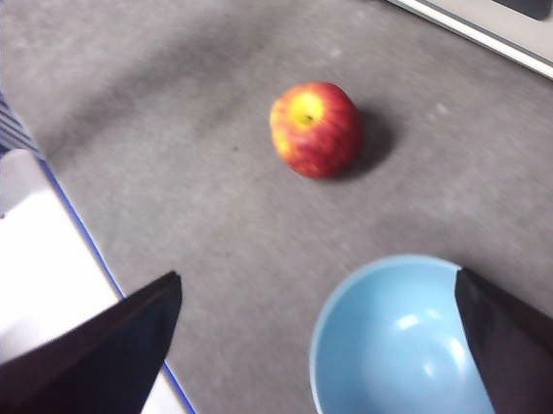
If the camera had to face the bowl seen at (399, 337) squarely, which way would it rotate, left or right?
right
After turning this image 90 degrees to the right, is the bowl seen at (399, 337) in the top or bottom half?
bottom
